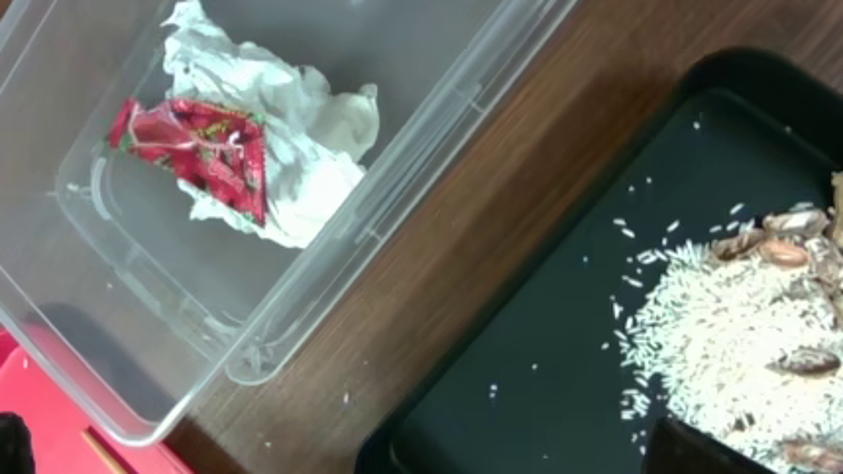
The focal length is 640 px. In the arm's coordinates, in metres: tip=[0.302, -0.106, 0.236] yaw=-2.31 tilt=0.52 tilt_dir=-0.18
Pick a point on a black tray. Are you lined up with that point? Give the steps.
Black tray: at (466, 441)
Spot straight below the gripper: (476, 282)
Offset right in the image ≈ -0.005 m
Offset up in the image ≈ -0.083 m
Image right, in the arm's axes = (cos(yaw), sin(yaw)) = (cos(-2.31), sin(-2.31)) = (-0.674, -0.739)
Image up, in the arm's axes = (-sin(yaw), cos(yaw)) = (0.739, -0.674)
Move = offset right × image right + offset up × image up = -0.005 × (-0.674, -0.739) + (-0.083) × (0.739, -0.674) = (-0.058, 0.060) m
Target = tip + move = (0.302, -0.106) + (-0.058, 0.060) = (0.244, -0.046) m
Length of the move = √((-0.058)² + 0.060²) = 0.083 m
Lined up (within 0.02 m)? 0.083 ≥ 0.02, so no
